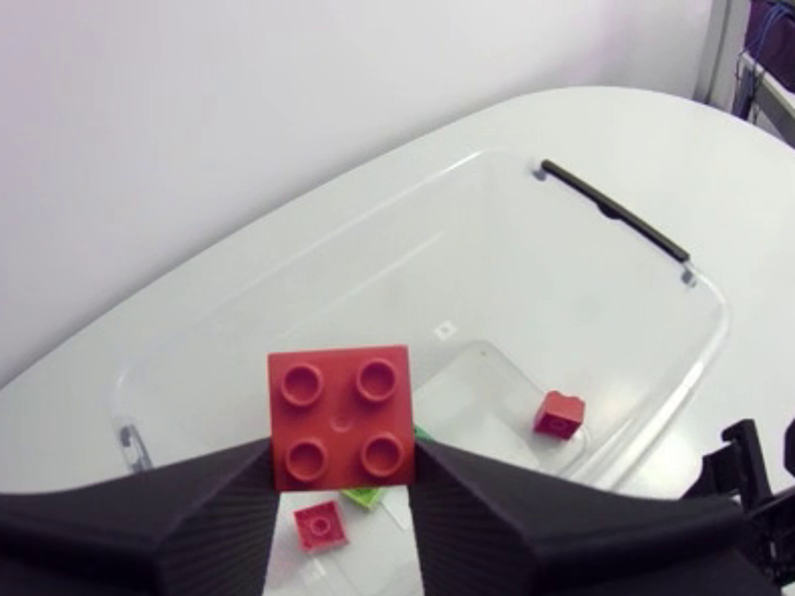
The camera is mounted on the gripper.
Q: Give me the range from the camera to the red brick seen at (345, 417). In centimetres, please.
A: Its depth is about 10.1 cm.
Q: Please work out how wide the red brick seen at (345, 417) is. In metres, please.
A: Probably around 0.032 m.
